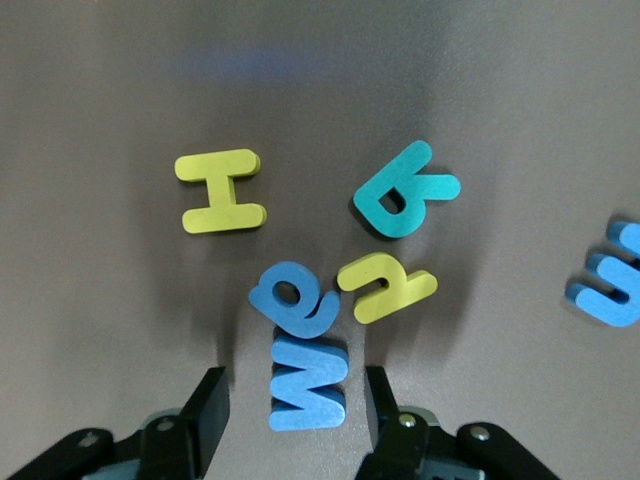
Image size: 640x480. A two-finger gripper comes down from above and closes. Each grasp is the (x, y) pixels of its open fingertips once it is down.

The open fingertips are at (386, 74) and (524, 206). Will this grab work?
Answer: No

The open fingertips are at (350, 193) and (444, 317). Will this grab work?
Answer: No

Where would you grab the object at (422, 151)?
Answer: [[362, 147], [445, 240]]

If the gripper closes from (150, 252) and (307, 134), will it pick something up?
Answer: Yes

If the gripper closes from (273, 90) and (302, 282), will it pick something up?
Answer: No

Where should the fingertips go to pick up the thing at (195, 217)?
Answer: [[159, 199], [291, 183]]

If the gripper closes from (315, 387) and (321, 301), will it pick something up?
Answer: No

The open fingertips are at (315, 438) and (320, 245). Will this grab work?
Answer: Yes

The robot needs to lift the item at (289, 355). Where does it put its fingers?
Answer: [[284, 242], [367, 421]]

